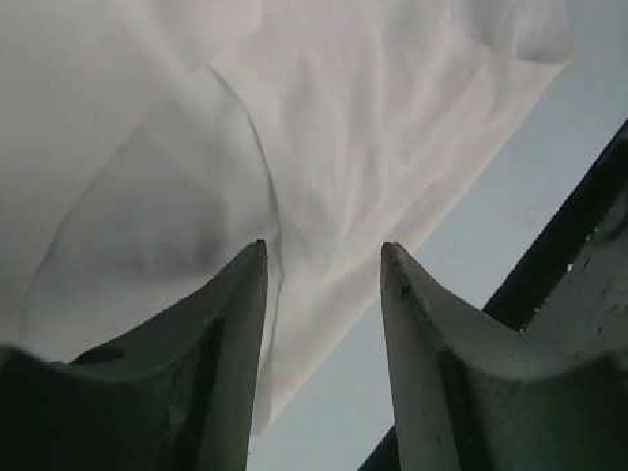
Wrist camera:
Measured sideways from the fingers, the position of the cloth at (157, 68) is 4.1 centimeters to the left.
Projected onto the approach axis, the distance from the fingertips to the cloth comes to 2.7 centimeters.
